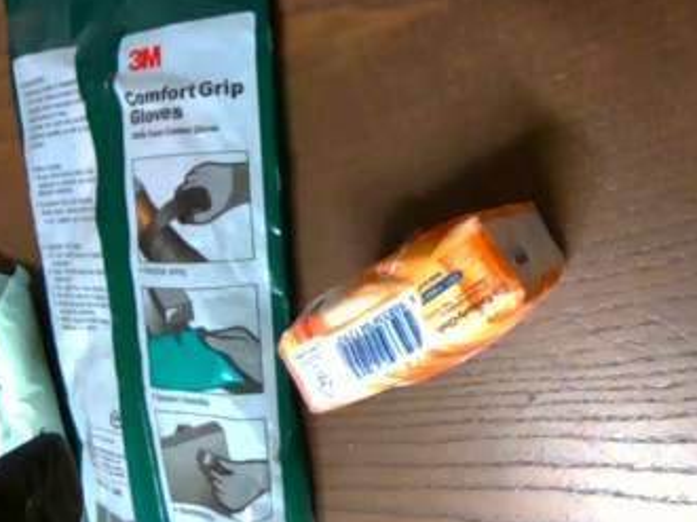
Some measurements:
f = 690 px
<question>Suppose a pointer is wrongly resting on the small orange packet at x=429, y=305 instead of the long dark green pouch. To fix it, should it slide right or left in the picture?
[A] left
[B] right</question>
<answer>[A]</answer>
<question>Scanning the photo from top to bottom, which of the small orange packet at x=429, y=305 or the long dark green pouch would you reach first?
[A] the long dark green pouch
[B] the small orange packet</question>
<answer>[A]</answer>
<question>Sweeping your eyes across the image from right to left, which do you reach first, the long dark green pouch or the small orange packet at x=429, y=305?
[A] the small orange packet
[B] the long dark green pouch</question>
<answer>[A]</answer>
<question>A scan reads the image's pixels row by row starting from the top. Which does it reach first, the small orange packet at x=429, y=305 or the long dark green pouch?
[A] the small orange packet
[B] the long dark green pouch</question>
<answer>[B]</answer>
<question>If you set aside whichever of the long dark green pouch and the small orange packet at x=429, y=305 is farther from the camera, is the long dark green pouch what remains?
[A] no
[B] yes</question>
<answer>[A]</answer>
